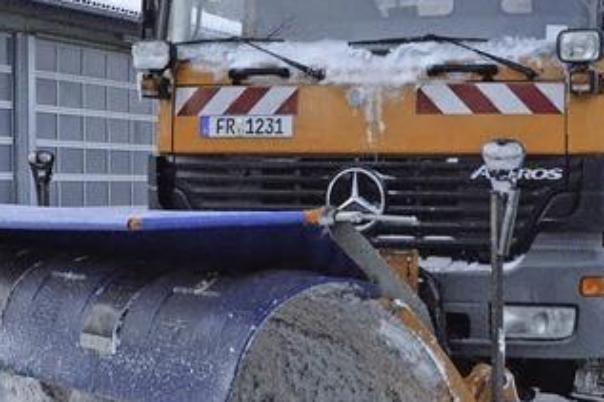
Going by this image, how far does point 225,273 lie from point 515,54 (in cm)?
200

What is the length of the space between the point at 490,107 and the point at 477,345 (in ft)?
2.99

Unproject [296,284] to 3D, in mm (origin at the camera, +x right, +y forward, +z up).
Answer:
(-15, 3509, -216)

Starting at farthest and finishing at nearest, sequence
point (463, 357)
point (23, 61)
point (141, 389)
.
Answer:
1. point (23, 61)
2. point (463, 357)
3. point (141, 389)

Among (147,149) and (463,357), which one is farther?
(147,149)

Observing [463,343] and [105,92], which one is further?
[105,92]

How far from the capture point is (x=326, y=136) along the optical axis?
5.45 metres

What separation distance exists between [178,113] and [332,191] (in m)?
0.87

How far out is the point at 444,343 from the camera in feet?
16.5

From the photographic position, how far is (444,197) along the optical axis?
5291mm

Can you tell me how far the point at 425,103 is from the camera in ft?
17.3

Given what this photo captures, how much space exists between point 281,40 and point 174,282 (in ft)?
6.89

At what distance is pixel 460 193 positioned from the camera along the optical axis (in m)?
5.27

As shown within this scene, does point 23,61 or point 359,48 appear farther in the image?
point 23,61

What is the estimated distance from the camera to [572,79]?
16.9 feet

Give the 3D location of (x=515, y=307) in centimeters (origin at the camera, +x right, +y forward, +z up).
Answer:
(81, 515, -40)

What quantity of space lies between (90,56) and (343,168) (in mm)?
13572

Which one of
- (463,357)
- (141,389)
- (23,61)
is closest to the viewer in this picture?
(141,389)

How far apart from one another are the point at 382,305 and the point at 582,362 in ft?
6.85

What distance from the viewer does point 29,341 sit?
13.4 ft

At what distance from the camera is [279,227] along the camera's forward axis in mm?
3507

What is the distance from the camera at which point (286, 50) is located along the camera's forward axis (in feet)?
18.3

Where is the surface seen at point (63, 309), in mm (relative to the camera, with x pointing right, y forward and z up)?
(-695, 3992, -317)
